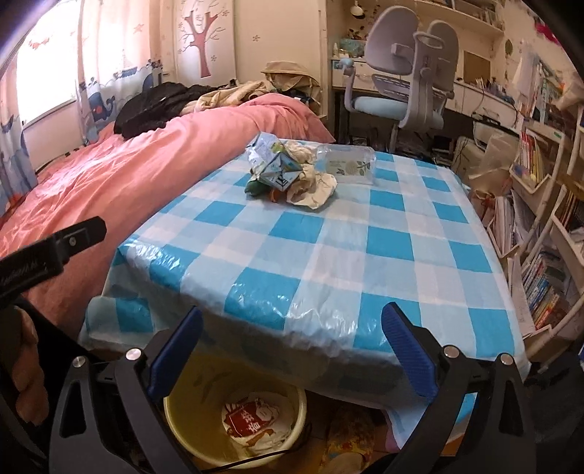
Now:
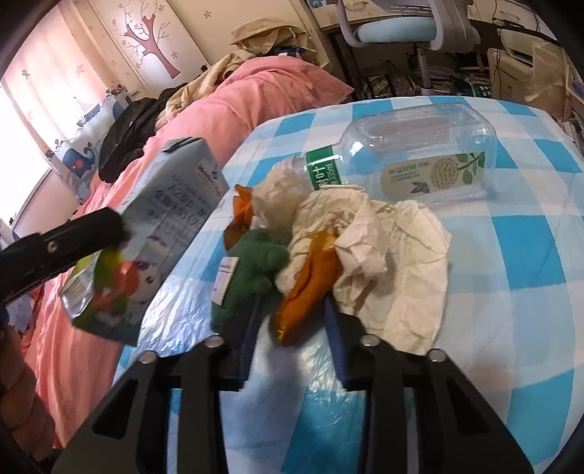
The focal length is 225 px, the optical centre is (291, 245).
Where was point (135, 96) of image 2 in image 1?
[165, 77]
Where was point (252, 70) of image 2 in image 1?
[272, 101]
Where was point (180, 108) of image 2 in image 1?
[208, 105]
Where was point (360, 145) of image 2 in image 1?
[321, 151]
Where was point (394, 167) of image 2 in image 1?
[330, 160]
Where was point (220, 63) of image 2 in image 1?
[251, 86]
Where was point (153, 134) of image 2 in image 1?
[179, 116]
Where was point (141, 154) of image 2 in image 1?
[163, 126]
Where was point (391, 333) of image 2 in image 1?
[317, 198]
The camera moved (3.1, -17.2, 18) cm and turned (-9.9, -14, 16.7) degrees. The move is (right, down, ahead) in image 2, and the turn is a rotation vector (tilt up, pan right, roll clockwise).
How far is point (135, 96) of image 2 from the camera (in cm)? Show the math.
Same point in image 1: (165, 77)
Lens distortion: too large to triangulate
Depth by eye: about 104.6 cm
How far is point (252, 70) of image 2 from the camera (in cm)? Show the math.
Same point in image 1: (272, 101)
Lens distortion: too large to triangulate
Depth by eye: about 50.4 cm
